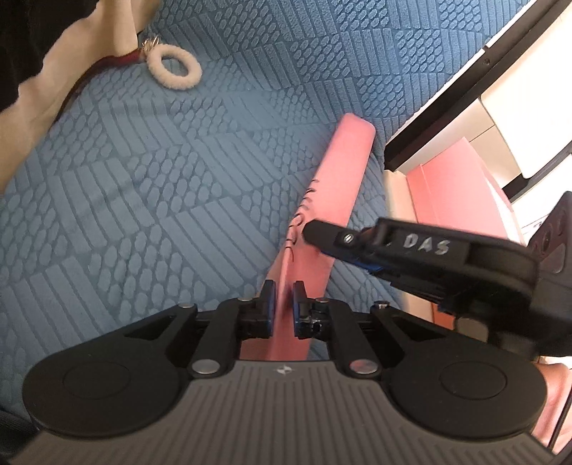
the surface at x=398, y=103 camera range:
12.7 in.
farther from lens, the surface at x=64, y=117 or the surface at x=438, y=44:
The surface at x=438, y=44.
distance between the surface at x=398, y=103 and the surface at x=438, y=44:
4.0 in.
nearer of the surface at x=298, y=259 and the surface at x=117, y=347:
The surface at x=117, y=347.
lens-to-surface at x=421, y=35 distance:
9.6 in.
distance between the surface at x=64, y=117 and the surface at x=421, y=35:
14.8 in.
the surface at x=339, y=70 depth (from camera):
11.7 in.
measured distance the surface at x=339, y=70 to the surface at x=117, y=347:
13.6 in.
